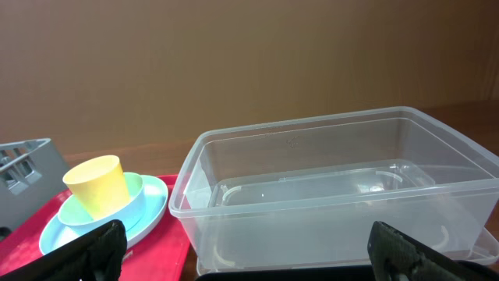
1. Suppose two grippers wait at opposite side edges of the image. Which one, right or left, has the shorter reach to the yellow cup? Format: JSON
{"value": "left"}
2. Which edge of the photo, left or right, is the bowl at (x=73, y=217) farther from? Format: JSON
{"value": "right"}
